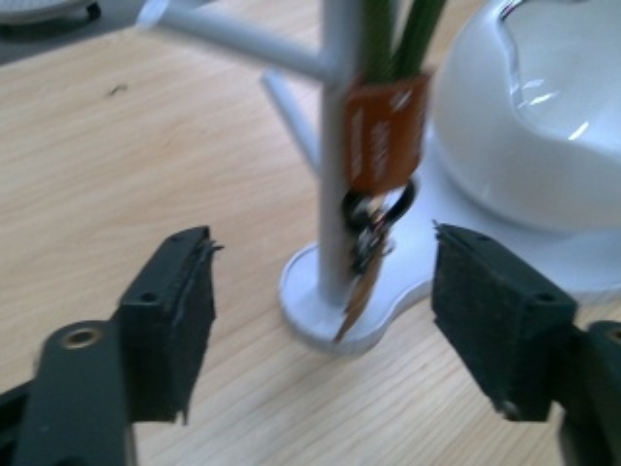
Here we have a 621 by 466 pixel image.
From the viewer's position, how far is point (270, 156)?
0.29 m

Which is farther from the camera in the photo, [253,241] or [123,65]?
[123,65]

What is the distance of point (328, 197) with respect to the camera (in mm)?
151

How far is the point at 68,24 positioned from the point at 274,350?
1986mm

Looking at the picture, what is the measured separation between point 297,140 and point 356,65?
0.169ft

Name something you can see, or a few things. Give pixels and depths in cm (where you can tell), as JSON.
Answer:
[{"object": "key ring", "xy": [367, 220]}, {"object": "white stand", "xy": [338, 146], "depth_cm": 13.2}, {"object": "glossy white bowl", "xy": [567, 117], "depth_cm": 24.7}]

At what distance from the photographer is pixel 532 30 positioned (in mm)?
242

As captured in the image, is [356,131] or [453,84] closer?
[356,131]

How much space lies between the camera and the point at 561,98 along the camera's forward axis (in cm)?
25.1

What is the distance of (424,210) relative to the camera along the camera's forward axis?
9.76 inches

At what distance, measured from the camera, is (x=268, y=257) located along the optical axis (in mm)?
240

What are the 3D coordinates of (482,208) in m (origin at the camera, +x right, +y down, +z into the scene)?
(0.098, -0.014, 0.249)

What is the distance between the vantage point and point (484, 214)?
246 mm

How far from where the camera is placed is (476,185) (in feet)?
0.71

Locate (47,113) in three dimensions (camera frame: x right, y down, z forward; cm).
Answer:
(-20.7, -9.4, 31.5)

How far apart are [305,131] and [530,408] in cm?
11.5

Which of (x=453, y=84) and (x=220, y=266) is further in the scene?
(x=220, y=266)

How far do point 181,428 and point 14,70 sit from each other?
1.156 ft
